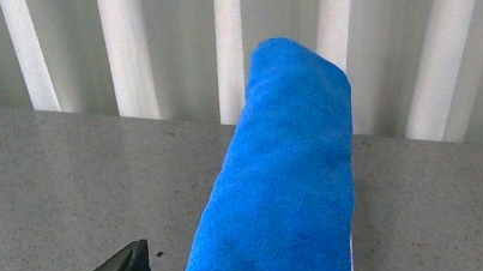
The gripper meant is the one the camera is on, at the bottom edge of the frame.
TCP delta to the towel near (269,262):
left by 2.5 cm / down by 11.9 cm / forward by 13.2 cm
